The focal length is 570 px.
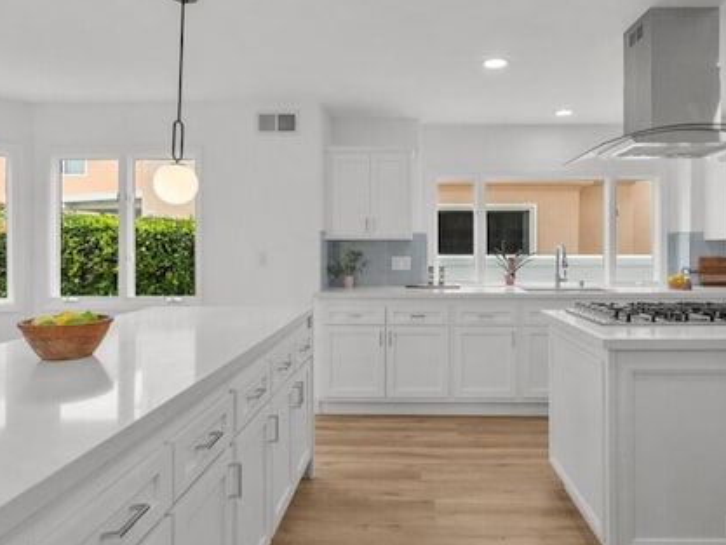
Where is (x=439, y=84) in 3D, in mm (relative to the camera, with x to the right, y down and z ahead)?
(543, -1325, 3950)

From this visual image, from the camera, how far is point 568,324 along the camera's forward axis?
8.55ft

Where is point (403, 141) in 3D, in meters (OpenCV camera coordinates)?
(0.36, -1.15, 4.98)

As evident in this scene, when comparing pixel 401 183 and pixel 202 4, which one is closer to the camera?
pixel 202 4

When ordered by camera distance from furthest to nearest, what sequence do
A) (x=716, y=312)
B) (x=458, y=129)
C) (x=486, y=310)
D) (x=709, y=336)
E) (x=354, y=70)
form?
(x=458, y=129), (x=486, y=310), (x=354, y=70), (x=716, y=312), (x=709, y=336)

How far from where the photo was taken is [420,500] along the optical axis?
2.92 meters

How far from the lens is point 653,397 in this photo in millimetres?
2142

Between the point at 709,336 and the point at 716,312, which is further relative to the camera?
the point at 716,312

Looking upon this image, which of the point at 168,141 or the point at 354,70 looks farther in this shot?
the point at 168,141

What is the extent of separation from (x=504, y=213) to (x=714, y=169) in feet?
5.99

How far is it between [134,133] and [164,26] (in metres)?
1.80

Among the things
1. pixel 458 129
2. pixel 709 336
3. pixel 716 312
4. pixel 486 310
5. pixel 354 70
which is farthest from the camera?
pixel 458 129

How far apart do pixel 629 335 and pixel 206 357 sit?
158 cm

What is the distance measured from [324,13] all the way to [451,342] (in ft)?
8.48

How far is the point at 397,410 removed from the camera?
4507 millimetres

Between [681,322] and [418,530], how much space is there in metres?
1.50

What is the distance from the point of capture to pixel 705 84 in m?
2.60

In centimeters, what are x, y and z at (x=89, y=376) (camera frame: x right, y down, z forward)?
(-73, 28, 159)

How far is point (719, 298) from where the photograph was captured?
13.9 ft

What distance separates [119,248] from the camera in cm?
484

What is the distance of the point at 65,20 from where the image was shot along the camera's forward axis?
9.88 ft

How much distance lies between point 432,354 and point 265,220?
5.57 ft

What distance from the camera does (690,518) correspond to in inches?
83.9
